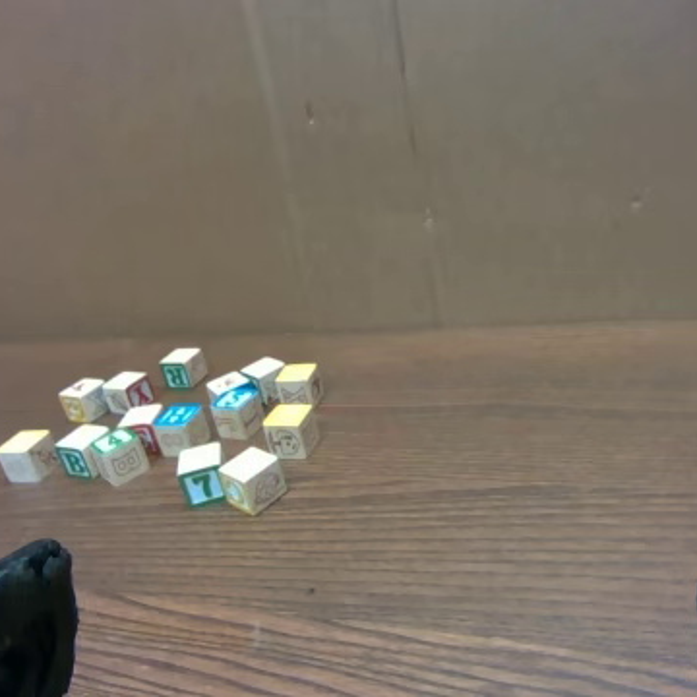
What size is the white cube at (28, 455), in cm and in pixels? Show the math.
Physical size ≈ 4.1 cm
Opposite edges: (18, 435), (40, 480)
Size in the image = √((40 − 18)² + (480 − 435)²) = 50 px
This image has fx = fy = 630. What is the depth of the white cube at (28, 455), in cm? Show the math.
Depth = focal length × physical size / size in the image = 630 × 4.1 / 50 = 51.7 cm
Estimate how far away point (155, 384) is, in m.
0.642
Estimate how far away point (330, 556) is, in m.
0.373
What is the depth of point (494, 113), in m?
0.553
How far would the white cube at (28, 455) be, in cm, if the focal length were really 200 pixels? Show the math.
Depth = focal length × physical size / size in the image = 200 × 4.1 / 50 = 16.4 cm
